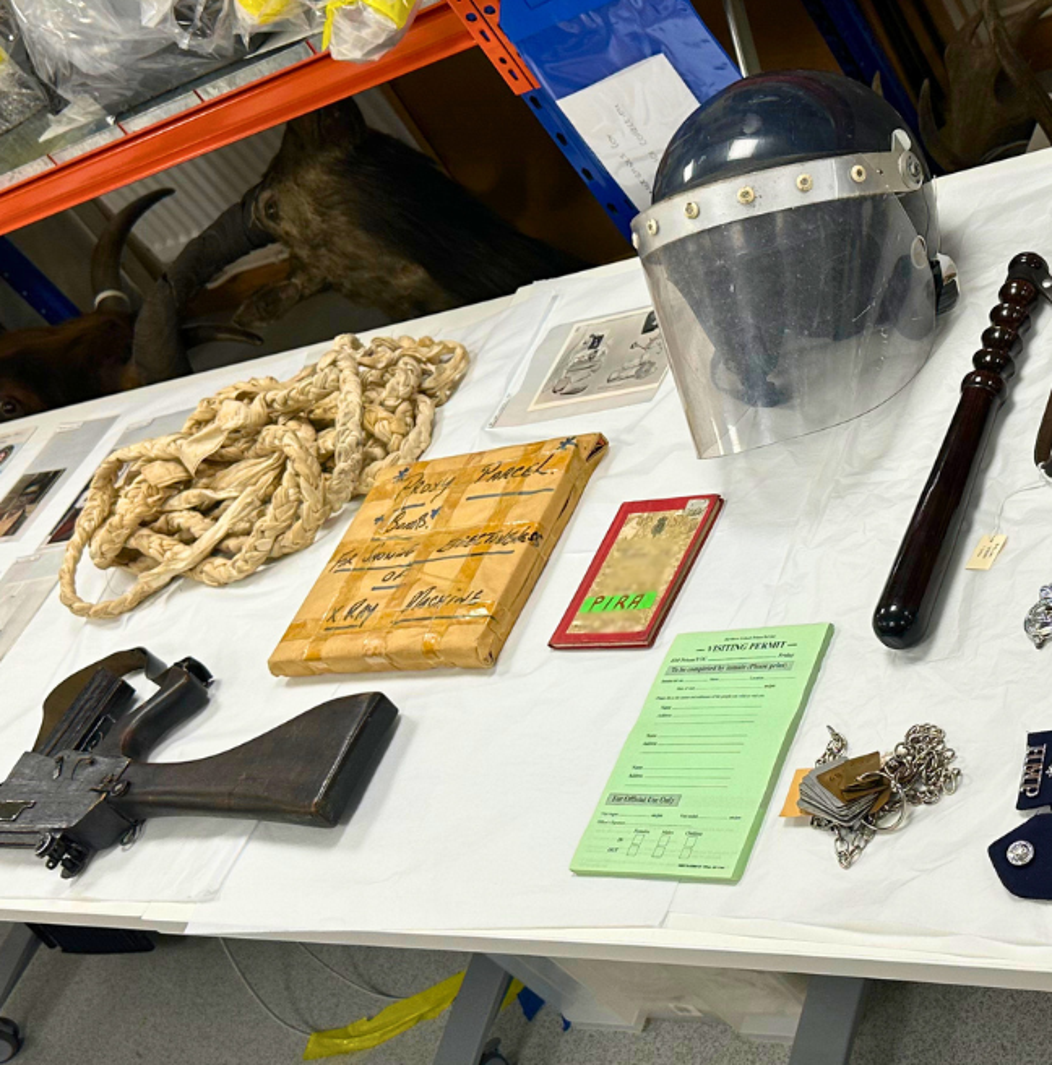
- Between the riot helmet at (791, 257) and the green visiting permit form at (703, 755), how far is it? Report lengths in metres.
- Looks like 0.40 m.
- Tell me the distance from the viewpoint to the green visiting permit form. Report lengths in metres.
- Roughly 1.28 m.
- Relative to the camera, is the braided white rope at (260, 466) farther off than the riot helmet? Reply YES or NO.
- YES
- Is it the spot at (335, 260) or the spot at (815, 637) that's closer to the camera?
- The nearer one is the spot at (815, 637).
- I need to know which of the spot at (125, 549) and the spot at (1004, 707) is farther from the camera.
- It's the spot at (125, 549).
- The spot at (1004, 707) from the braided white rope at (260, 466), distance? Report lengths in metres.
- Around 0.81 m, point to point.
